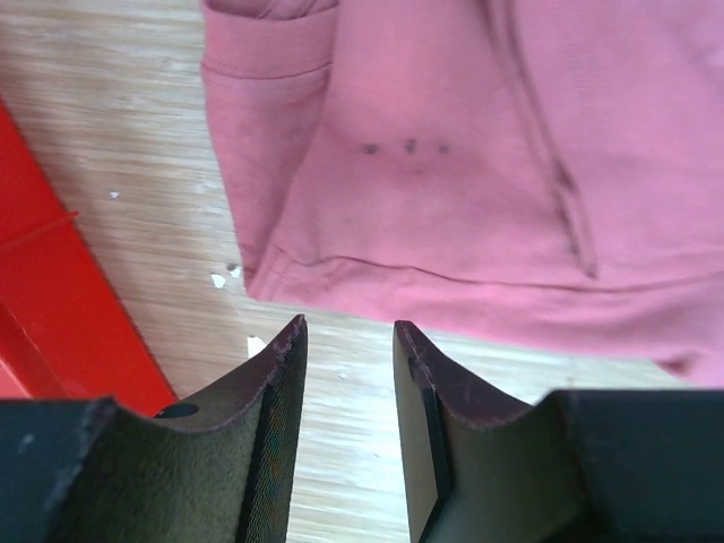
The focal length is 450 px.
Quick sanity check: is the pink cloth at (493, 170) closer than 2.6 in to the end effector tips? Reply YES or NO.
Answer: NO
